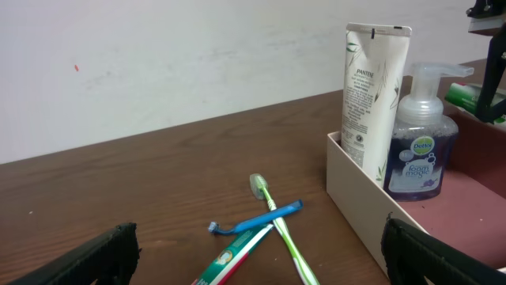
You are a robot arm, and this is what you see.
For alignment with the tube @ (376, 43), how should the TCP move sideways and vertically in the tool frame? Answer in inches. Count right and up as positive.

4.2, 2.1

Give me the side offset to the bottle @ (425, 131), measured from the fingertips. Answer in inches. Use signs: + is right.

7.2

What is the separation between the fingertips and the toothbrush @ (287, 210)? Answer in inches.

9.0

